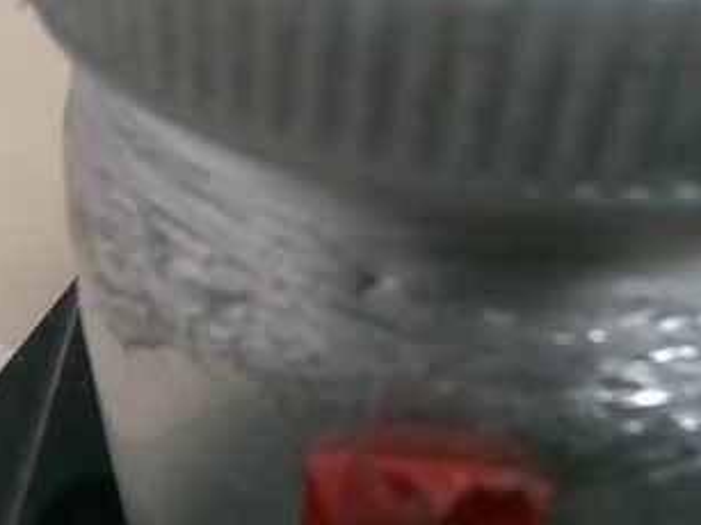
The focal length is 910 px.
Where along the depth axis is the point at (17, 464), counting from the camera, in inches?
2.5 inches
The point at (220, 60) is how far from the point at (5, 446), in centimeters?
3.4 centimeters
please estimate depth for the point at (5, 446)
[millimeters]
65 millimeters
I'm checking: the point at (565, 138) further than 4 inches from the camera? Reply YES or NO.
NO
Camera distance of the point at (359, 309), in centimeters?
5.4 centimeters
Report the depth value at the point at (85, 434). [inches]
2.6 inches
